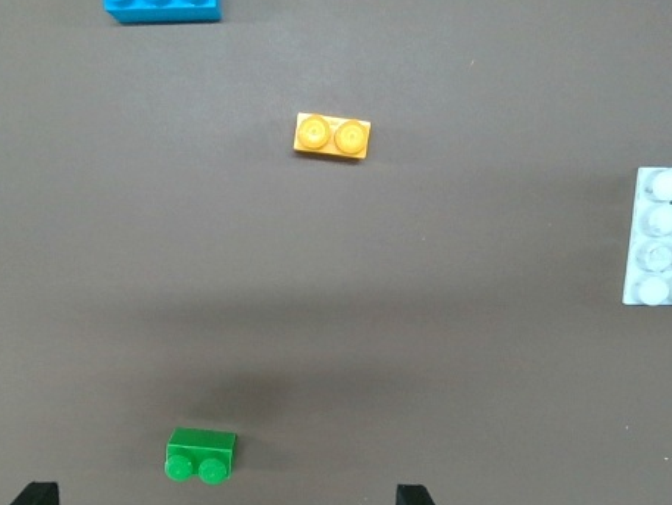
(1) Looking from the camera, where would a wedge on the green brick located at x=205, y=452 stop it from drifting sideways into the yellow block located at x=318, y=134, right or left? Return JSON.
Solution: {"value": "right"}
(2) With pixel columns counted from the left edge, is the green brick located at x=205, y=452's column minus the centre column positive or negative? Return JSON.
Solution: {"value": "negative"}
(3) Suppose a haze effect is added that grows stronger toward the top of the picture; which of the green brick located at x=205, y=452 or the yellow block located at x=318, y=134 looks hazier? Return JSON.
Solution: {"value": "the yellow block"}
